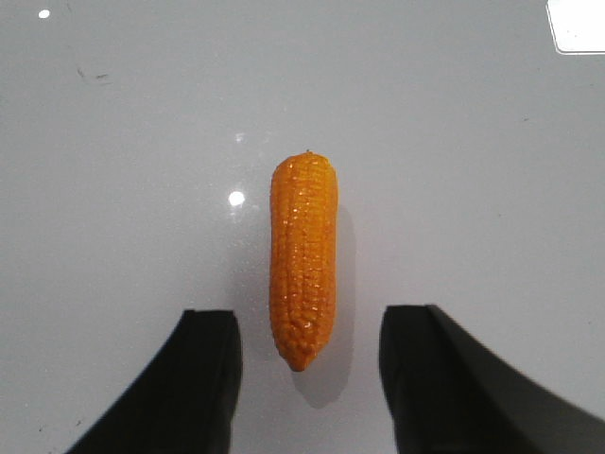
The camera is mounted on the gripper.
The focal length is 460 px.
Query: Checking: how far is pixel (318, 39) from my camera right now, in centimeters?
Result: I'd say 40.8 centimeters.
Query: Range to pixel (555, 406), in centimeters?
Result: It's about 7.4 centimeters away.
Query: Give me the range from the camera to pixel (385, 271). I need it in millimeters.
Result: Around 306 millimeters.
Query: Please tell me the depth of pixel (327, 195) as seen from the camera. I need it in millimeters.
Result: That's 290 millimeters.
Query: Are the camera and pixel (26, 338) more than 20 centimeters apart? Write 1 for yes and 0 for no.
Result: 1
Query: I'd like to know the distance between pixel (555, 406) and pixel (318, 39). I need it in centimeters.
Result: About 38.2 centimeters.
